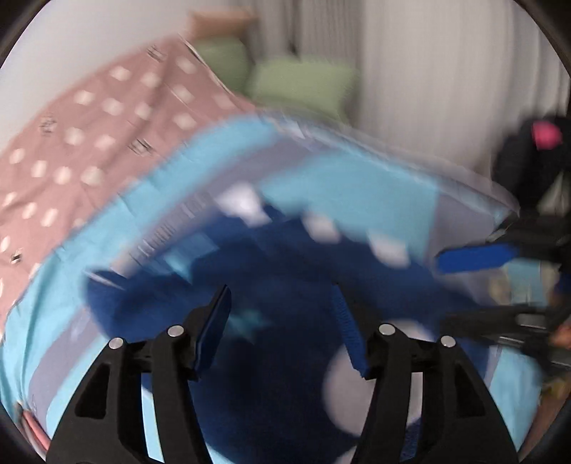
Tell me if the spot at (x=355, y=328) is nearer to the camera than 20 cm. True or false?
True.
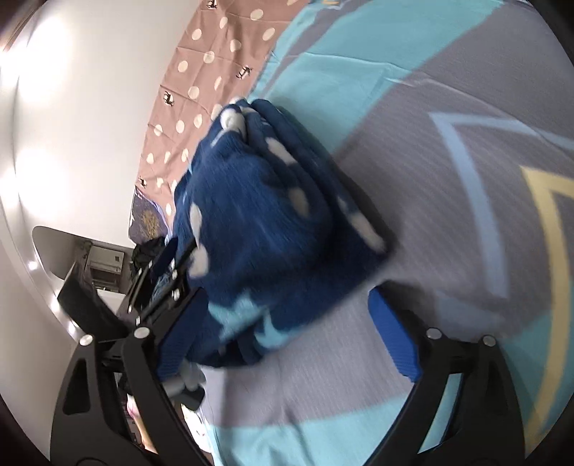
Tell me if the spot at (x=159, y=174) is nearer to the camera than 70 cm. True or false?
False.
